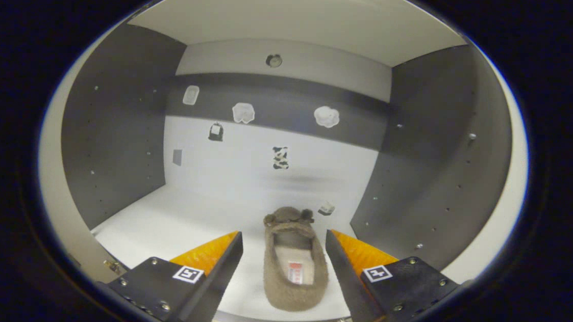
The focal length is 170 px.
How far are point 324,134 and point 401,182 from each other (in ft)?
0.575

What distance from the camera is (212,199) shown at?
360mm

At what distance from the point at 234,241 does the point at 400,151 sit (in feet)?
0.931

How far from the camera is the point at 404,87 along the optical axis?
0.221 meters

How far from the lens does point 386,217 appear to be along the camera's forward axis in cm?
22.6

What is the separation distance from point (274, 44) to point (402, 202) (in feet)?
1.336

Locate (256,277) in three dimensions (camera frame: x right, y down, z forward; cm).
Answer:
(-4.3, 18.9, 17.6)

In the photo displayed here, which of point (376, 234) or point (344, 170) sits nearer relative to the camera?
point (376, 234)

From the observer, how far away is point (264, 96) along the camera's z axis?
0.294m

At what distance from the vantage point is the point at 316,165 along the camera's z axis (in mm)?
326

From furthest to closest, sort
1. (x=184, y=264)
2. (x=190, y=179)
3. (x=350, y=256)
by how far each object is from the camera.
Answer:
1. (x=190, y=179)
2. (x=350, y=256)
3. (x=184, y=264)

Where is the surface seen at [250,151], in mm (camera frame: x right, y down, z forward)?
(-73, -23, 325)

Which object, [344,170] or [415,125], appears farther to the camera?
[344,170]

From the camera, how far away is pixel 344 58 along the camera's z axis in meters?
0.263

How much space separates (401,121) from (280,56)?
0.273m

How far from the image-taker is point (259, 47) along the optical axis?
0.859ft

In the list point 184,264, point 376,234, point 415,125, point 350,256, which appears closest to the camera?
point 184,264

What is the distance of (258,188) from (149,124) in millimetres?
305

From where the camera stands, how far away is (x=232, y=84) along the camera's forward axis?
287 millimetres

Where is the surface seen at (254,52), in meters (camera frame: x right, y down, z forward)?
(-0.065, -0.258, 0.266)

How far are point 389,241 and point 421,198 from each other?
0.315ft

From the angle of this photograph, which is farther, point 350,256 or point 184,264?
point 350,256

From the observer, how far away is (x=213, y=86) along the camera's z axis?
0.945 feet
